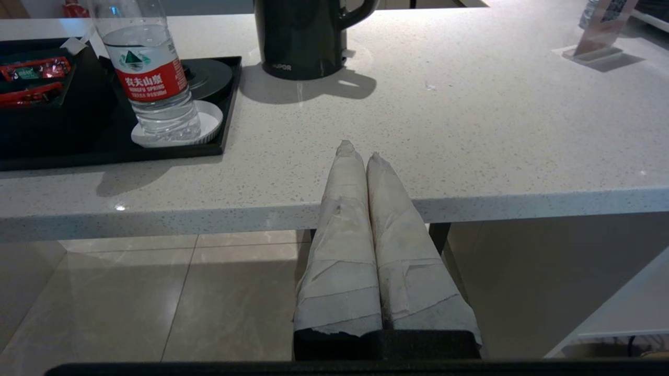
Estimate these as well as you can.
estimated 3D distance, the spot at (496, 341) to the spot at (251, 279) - 83.9 centimetres
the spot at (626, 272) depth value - 48.9 centimetres
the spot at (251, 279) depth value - 126.6 centimetres
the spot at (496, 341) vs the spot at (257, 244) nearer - the spot at (496, 341)
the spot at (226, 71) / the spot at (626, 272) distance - 65.4 centimetres
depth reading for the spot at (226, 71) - 49.6 centimetres
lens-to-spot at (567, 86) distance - 50.5 centimetres
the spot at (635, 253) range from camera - 47.2 centimetres
